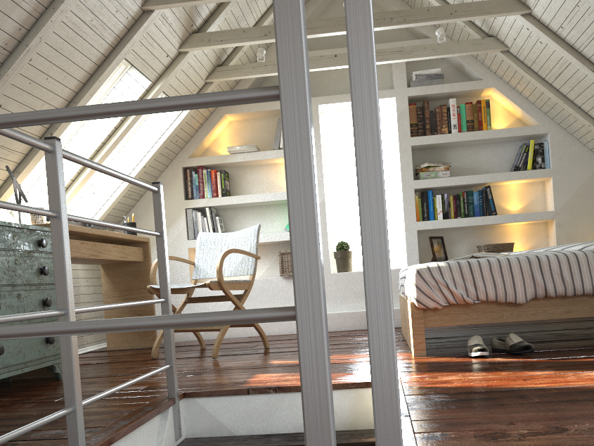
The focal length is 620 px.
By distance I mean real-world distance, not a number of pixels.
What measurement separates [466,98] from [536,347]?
263 cm

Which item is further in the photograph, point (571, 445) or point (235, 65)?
point (235, 65)

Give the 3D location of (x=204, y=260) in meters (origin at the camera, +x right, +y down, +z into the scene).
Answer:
(-0.62, 0.25, 4.12)

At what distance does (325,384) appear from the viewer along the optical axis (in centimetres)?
67

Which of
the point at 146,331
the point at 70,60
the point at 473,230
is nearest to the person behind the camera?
the point at 70,60

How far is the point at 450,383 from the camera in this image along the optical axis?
219cm

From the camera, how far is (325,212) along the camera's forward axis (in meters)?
4.90

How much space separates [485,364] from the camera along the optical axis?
2575mm

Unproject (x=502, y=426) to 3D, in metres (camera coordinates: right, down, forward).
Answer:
(0.53, 0.52, 1.52)

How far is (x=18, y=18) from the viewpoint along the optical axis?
272cm

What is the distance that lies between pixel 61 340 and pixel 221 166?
12.0 ft

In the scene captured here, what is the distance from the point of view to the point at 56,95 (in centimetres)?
328

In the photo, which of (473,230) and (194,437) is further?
(473,230)

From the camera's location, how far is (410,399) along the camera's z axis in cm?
196

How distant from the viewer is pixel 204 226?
502 centimetres

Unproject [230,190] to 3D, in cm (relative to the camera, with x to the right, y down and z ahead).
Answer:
(-55, -26, 521)

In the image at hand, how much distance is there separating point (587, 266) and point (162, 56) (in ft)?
8.74

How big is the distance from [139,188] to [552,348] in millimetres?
3315

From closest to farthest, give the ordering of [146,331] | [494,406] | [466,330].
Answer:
[494,406] → [466,330] → [146,331]

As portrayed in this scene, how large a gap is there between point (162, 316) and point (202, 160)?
14.5 feet

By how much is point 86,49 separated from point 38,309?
1.31 meters

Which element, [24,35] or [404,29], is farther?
[404,29]

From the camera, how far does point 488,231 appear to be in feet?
16.1
